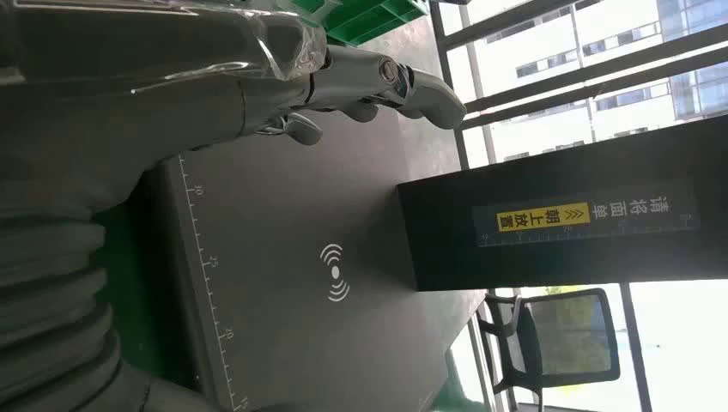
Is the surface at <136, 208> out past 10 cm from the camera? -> Yes
